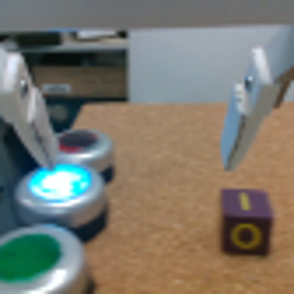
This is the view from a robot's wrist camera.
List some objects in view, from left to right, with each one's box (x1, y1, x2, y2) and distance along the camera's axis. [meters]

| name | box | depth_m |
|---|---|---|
| green push button | [0, 234, 63, 284] | 0.228 |
| shelf | [7, 35, 130, 52] | 1.461 |
| glowing blue push button | [28, 164, 91, 203] | 0.286 |
| brown cardboard box | [32, 66, 126, 98] | 1.570 |
| purple cube | [220, 189, 273, 256] | 0.259 |

